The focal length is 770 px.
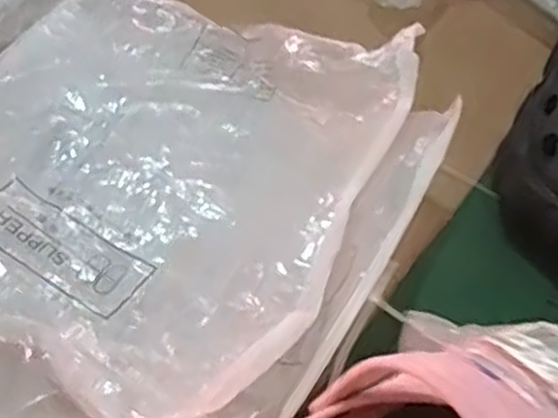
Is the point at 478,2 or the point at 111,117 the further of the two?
the point at 478,2

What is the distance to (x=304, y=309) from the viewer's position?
0.427 metres

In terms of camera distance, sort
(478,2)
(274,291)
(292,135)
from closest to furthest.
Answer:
1. (274,291)
2. (292,135)
3. (478,2)

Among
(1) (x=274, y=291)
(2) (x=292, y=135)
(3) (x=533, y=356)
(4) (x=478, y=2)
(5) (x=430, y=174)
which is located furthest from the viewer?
(4) (x=478, y=2)

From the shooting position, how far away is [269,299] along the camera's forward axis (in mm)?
437

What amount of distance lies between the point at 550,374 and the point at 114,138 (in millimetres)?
327

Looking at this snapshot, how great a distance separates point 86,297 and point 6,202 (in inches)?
3.50

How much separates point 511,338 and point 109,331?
0.699ft

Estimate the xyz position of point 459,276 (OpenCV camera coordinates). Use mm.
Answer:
(114, 44, 511)

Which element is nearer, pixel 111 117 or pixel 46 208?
pixel 46 208

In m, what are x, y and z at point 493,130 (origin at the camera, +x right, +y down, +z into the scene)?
(0.155, -0.057, 0.588)

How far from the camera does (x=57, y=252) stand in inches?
18.50

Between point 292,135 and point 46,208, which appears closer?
point 46,208

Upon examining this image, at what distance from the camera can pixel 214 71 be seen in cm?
59.8

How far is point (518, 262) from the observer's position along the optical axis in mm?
516

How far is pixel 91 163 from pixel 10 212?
0.230 feet

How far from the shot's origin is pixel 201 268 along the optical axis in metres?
0.472

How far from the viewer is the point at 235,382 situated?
0.377m

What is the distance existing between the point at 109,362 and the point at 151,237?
0.109 metres

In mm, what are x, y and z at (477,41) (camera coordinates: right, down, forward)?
(163, -139, 665)

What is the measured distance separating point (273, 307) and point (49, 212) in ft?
0.544

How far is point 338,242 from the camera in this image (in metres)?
0.453

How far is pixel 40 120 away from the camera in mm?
531
